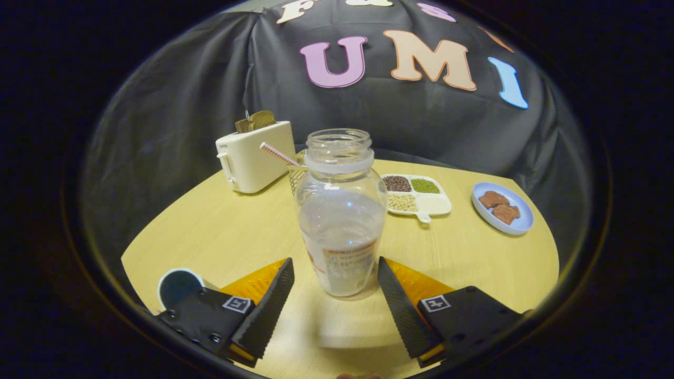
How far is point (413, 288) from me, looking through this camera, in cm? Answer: 8.9 centimetres
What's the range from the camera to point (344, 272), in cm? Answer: 12.3 centimetres
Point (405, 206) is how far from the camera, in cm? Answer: 31.6 centimetres
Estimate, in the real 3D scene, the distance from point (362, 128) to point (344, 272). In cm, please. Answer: 71.1 centimetres
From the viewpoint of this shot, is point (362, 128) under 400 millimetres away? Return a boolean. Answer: False
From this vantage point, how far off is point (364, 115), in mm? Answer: 655 millimetres
